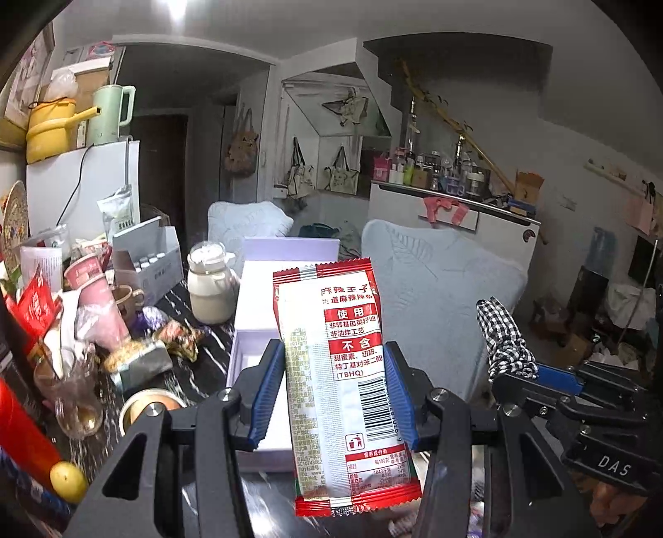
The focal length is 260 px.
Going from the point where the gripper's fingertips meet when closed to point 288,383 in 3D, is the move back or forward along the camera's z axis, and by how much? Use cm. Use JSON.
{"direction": "back", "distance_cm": 2.0}

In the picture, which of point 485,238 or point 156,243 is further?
point 485,238

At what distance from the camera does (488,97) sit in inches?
51.16

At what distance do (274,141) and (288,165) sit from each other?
0.819ft

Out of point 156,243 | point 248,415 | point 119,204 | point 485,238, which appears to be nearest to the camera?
point 248,415

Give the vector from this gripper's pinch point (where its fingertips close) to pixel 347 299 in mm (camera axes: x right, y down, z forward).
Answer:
(9, -24, 4)

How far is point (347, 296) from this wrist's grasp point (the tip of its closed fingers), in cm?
2.8

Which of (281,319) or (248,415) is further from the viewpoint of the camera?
(281,319)

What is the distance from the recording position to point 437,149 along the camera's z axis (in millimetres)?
1671

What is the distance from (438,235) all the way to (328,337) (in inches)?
23.73

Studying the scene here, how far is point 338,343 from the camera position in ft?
0.393

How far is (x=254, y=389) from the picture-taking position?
0.082 meters

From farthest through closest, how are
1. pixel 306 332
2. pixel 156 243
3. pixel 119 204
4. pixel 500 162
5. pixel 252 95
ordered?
pixel 252 95, pixel 500 162, pixel 156 243, pixel 119 204, pixel 306 332

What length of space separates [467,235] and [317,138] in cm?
161.7

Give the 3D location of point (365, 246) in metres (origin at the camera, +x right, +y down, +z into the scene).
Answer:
(0.093, -0.088, 0.674)

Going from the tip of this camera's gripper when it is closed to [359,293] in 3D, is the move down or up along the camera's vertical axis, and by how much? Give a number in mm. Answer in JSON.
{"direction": "up", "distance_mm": 27}

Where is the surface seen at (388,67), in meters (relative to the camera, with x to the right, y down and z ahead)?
(0.437, -1.603, 1.385)

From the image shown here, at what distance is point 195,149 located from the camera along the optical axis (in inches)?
114.11

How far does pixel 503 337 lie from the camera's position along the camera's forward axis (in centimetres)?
13.1

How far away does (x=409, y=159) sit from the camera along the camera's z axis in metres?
1.619

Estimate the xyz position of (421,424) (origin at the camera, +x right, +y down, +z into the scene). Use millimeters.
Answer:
(29, 46, 67)

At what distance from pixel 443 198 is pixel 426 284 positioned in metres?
1.007

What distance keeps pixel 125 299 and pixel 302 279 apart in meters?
0.480

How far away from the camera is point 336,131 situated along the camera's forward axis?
88.49 inches

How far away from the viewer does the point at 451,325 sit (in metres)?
0.554

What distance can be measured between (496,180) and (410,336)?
60.47 inches

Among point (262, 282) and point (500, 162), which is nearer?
point (262, 282)
